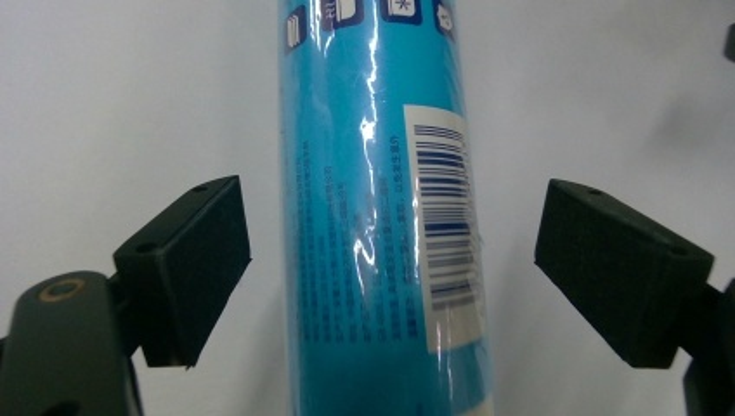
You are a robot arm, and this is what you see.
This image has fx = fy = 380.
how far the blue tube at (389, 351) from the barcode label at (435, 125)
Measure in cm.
5.6 centimetres.

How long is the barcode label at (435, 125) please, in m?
0.059 metres.

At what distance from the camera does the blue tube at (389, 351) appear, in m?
0.087 metres.

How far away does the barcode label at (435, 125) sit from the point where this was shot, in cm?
9.5 centimetres.

